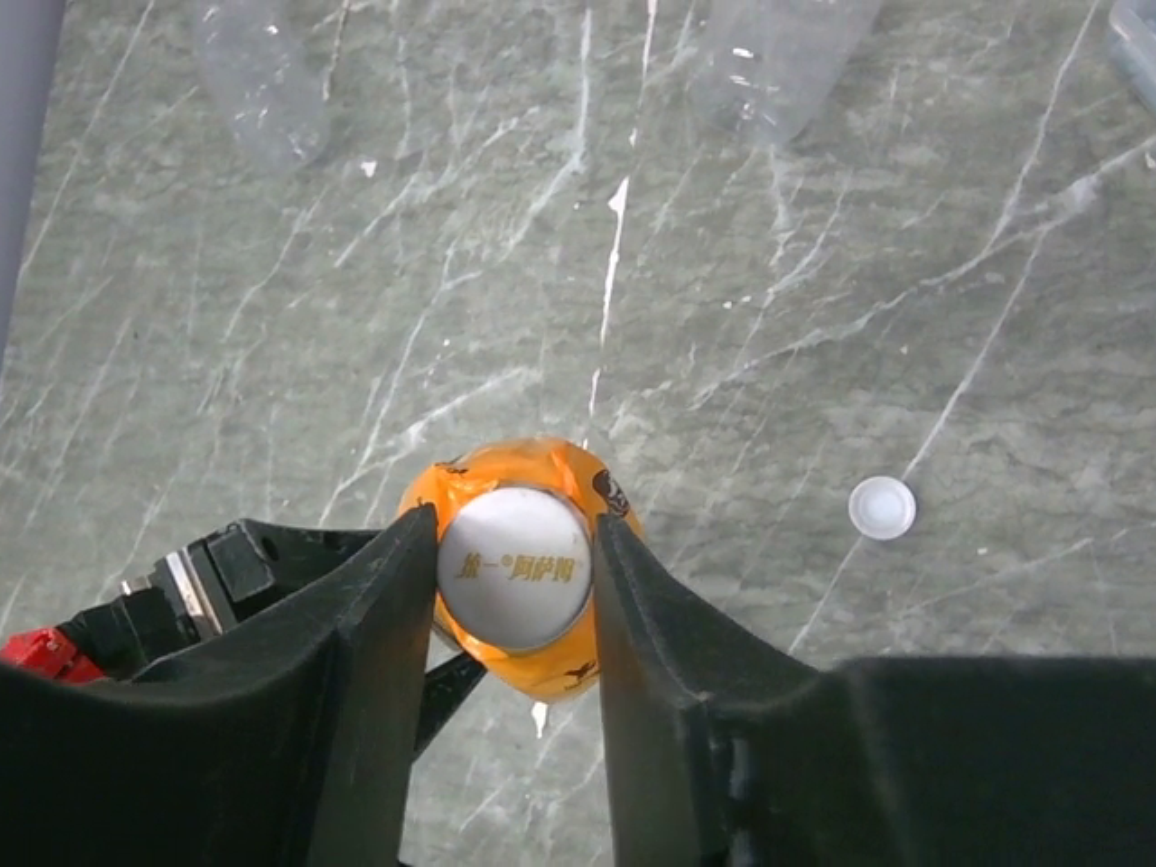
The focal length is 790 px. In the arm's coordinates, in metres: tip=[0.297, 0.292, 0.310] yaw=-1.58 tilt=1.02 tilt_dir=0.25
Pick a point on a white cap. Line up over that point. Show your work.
White cap: pixel (515, 551)
Going straight down, the gripper lands at: (513, 528)
Error right in the picture ≈ 0.000 m
Error up in the picture ≈ -0.004 m
Picture right, in the arm's axes = (cos(yaw), sin(yaw)) = (cos(-1.58), sin(-1.58)) = (-0.009, -1.000)
Picture up, in the arm's axes = (-sin(yaw), cos(yaw)) = (1.000, -0.009)
Move = error right × picture right + error up × picture up = 0.000 × (-0.009, -1.000) + (-0.004) × (1.000, -0.009) = (-0.004, 0.000) m
Goal = tip + move = (0.297, 0.292) + (-0.004, 0.000) = (0.293, 0.292) m
Length of the move = √((-0.004)² + 0.000²) = 0.004 m
Lined up to begin with (within 0.02 m)? 0.004 < 0.02, so yes
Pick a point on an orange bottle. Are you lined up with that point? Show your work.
Orange bottle: pixel (521, 495)
Going straight down, the gripper lands at: (513, 528)
Error right in the picture ≈ 0.001 m
Error up in the picture ≈ 0.006 m
Picture right, in the arm's axes = (cos(yaw), sin(yaw)) = (cos(-1.58), sin(-1.58)) = (-0.009, -1.000)
Picture up, in the arm's axes = (-sin(yaw), cos(yaw)) = (1.000, -0.009)
Move = error right × picture right + error up × picture up = 0.001 × (-0.009, -1.000) + 0.006 × (1.000, -0.009) = (0.006, -0.001) m
Goal = tip + move = (0.297, 0.292) + (0.006, -0.001) = (0.303, 0.291) m
Length of the move = √(0.006² + (-0.001)²) = 0.006 m
Lined up (within 0.02 m)? 0.006 < 0.02, so yes
